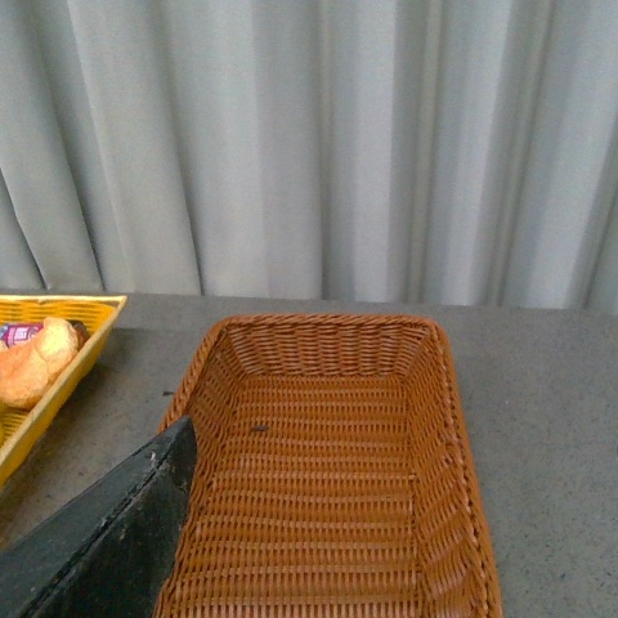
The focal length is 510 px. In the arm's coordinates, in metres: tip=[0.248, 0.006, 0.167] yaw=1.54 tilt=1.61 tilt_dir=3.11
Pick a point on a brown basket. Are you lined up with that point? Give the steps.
Brown basket: at (331, 478)
Where the gripper would land if lowered straight down: below the image
Error right in the image ≈ -0.034 m
Error up in the image ≈ 0.242 m
Image right, in the arm's axes = (cos(yaw), sin(yaw)) = (cos(1.54), sin(1.54)) = (0.031, 1.000)
Image up, in the arm's axes = (-sin(yaw), cos(yaw)) = (-1.000, 0.031)
Move = error right * image right + error up * image up = -0.034 * (0.031, 1.000) + 0.242 * (-1.000, 0.031) = (-0.243, -0.026) m
New position = tip + move = (0.248, 0.006) + (-0.243, -0.026) = (0.005, -0.020) m
Distance to move = sqrt((-0.243)^2 + (-0.026)^2) = 0.244 m
Lined up (within 0.02 m)? 0.244 >= 0.02, so no
